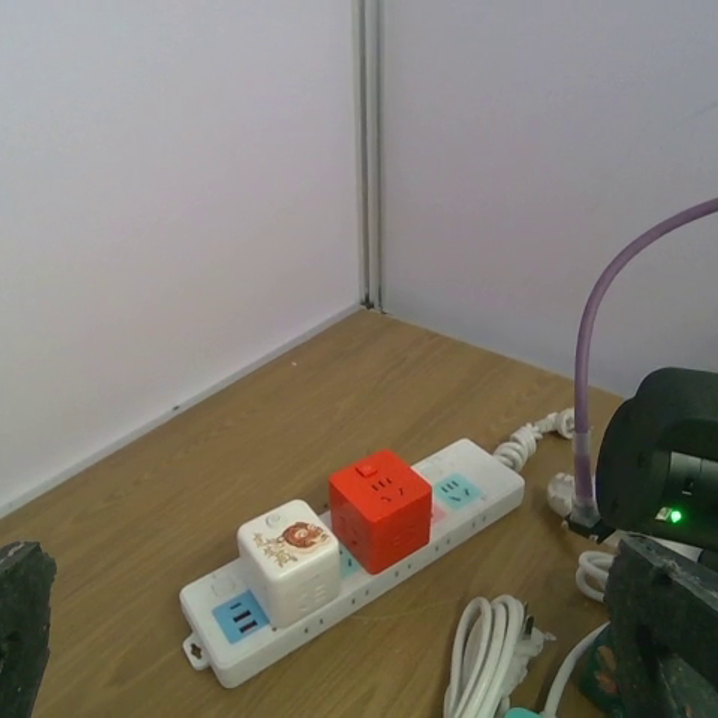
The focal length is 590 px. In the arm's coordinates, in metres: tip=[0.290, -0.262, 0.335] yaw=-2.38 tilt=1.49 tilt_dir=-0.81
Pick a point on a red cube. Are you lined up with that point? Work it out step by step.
Red cube: at (379, 497)
Where the gripper would land if it went straight down: below the picture
Offset right in the picture ~ 0.029 m
Offset up in the picture ~ 0.260 m
Picture right, in the arm's axes = (cos(yaw), sin(yaw)) = (cos(-2.38), sin(-2.38)) = (-0.724, -0.690)
Picture up, in the arm's axes = (-sin(yaw), cos(yaw)) = (0.690, -0.724)
Move = offset right * picture right + offset up * picture up = 0.029 * (-0.724, -0.690) + 0.260 * (0.690, -0.724) = (0.158, -0.208) m
Target = tip + move = (0.290, -0.262) + (0.158, -0.208) = (0.448, -0.470) m
Length of the move = sqrt(0.158**2 + (-0.208)**2) = 0.261 m
Lined up (within 0.02 m)? 0.261 >= 0.02, so no
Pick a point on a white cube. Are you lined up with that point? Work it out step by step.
White cube: at (286, 546)
Where the gripper would land if it went straight down: below the picture
Offset right in the picture ~ -0.036 m
Offset up in the picture ~ 0.217 m
Picture right, in the arm's axes = (cos(yaw), sin(yaw)) = (cos(-2.38), sin(-2.38)) = (-0.724, -0.690)
Picture up, in the arm's axes = (-sin(yaw), cos(yaw)) = (0.690, -0.724)
Move = offset right * picture right + offset up * picture up = -0.036 * (-0.724, -0.690) + 0.217 * (0.690, -0.724) = (0.176, -0.132) m
Target = tip + move = (0.290, -0.262) + (0.176, -0.132) = (0.466, -0.394) m
Length of the move = sqrt(0.176**2 + (-0.132)**2) = 0.220 m
Lined up (within 0.02 m)? 0.220 >= 0.02, so no
